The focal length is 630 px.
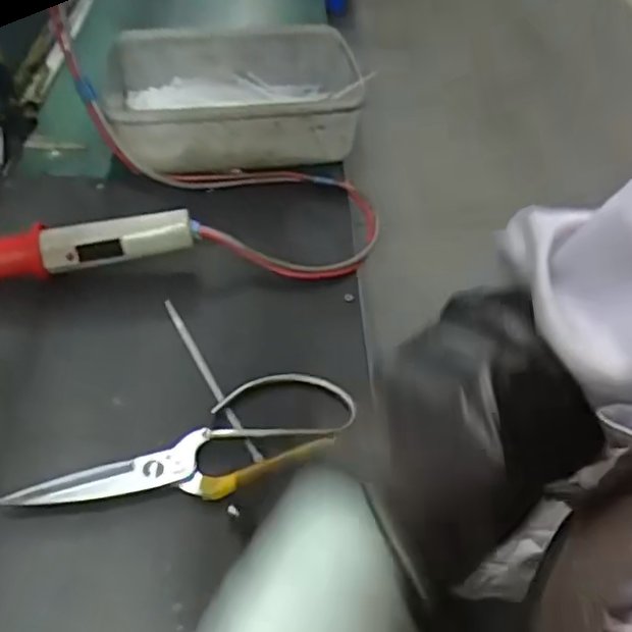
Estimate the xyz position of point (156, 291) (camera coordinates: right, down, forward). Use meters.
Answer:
(-0.116, -0.018, 0.458)

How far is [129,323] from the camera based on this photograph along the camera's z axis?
0.437m

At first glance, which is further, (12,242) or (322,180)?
(322,180)

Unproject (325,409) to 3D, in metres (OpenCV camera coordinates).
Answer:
(0.006, 0.060, 0.404)

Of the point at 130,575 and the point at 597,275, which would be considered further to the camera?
the point at 130,575

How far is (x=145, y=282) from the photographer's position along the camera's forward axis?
1.502ft

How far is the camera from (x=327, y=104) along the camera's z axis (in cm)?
52.5

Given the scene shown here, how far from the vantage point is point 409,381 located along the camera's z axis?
0.270m

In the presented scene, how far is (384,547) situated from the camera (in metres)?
0.179

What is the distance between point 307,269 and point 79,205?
20.7 centimetres

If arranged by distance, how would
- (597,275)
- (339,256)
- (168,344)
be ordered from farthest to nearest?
(339,256), (168,344), (597,275)

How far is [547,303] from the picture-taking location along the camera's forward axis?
0.902 ft

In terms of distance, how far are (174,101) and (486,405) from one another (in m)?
0.521

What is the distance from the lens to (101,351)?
1.373 ft

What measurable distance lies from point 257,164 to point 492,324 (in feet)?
1.085

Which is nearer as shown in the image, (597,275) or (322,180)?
(597,275)

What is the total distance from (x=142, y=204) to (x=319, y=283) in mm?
172

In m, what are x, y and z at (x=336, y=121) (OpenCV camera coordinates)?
(0.018, -0.168, 0.544)

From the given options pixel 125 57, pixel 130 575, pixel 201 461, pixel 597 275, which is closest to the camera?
pixel 597 275

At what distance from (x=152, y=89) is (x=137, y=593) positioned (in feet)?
1.613

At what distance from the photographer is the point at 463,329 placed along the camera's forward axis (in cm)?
29.3

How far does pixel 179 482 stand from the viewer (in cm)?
35.5

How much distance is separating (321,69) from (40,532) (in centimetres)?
49.1
